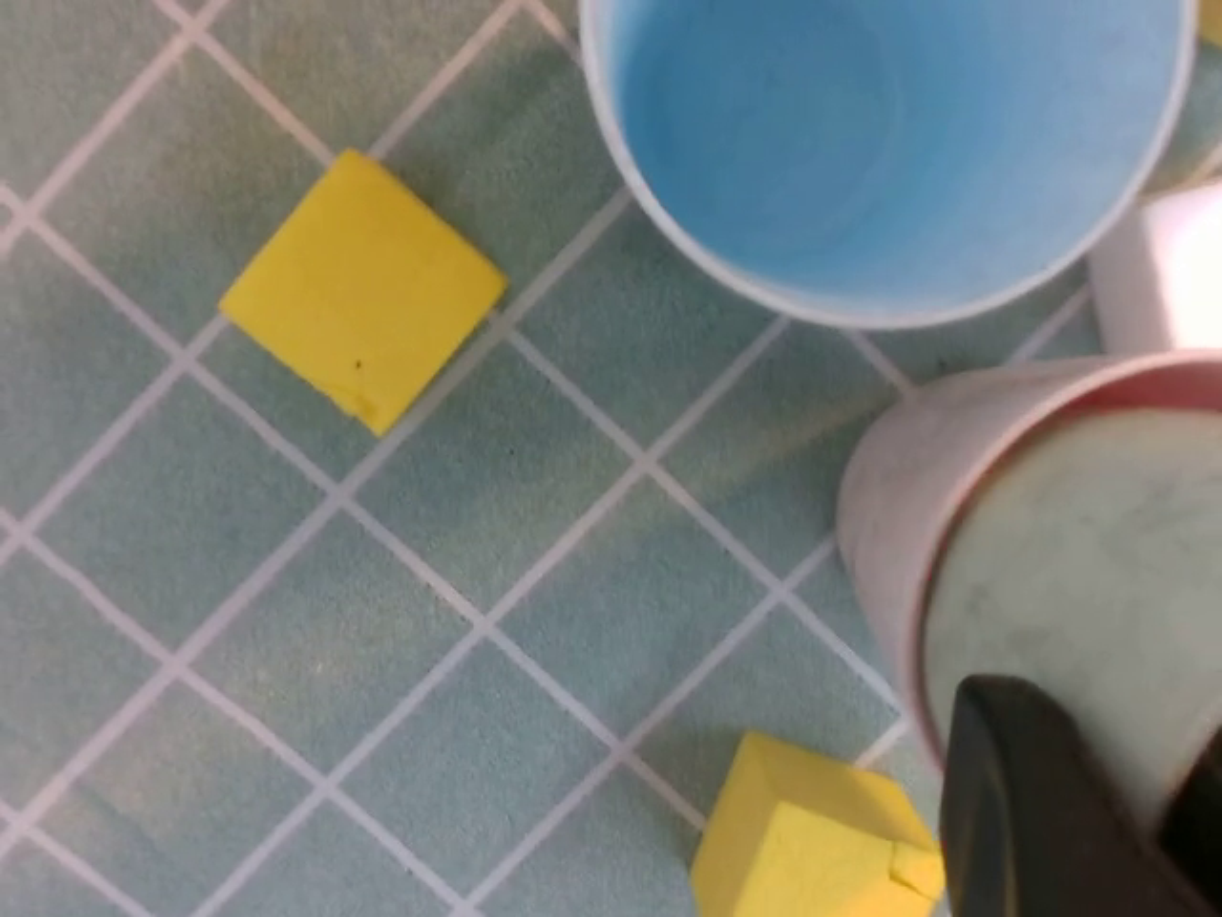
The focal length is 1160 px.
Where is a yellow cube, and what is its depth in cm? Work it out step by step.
Location: (363, 295)
Opposite edges: (282, 224), (446, 358)
Apparent size = √((446 - 282)² + (358 - 224)²) = 212 px
Physical size ≈ 3.5 cm
Distance = focal length × physical size / apparent size = 1160 × 3.5 / 212 = 19.2 cm
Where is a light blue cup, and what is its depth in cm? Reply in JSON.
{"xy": [871, 163], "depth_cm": 23.0}
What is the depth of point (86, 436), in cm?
23.4
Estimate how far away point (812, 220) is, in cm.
23.2
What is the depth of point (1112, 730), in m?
0.105
